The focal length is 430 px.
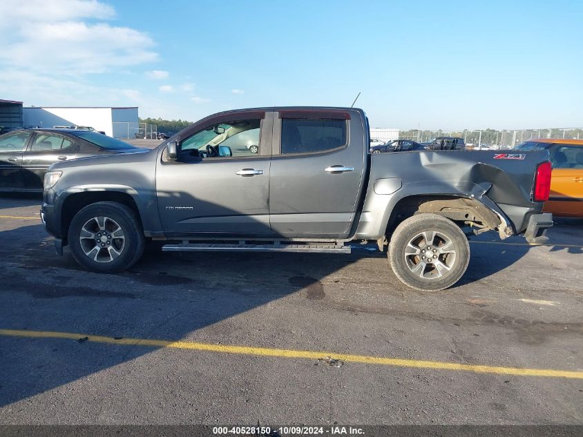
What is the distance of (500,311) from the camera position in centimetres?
453

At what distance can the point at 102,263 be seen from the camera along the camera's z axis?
17.6ft

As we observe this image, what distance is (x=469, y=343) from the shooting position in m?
3.81

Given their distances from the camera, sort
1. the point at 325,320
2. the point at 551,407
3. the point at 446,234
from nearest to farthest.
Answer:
the point at 551,407, the point at 325,320, the point at 446,234

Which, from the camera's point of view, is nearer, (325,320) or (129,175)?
(325,320)

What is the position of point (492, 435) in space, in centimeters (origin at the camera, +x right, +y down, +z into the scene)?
(123, 132, 264)

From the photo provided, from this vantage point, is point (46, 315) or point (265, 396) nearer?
point (265, 396)

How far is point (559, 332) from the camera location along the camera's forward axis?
13.4 feet

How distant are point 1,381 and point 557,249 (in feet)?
24.7

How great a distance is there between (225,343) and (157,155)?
2.63 m

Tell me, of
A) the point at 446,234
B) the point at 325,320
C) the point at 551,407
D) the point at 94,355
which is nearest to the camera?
the point at 551,407

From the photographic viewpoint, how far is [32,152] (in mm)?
10060

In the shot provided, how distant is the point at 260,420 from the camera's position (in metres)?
2.74

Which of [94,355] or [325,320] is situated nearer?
[94,355]

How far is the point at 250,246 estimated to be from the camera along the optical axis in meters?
5.26

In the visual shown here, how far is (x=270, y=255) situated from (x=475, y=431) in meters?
3.99

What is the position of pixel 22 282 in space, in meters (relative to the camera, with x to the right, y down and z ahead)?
(-3.13, 0.75, 5.05)

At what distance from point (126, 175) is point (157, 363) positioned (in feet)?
8.76

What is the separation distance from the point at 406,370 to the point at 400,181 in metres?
2.29

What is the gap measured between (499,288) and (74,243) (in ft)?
17.1

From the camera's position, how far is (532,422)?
9.06 ft

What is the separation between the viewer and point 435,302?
471 cm

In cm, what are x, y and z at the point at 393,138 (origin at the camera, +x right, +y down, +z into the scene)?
(1001, -787, 4262)
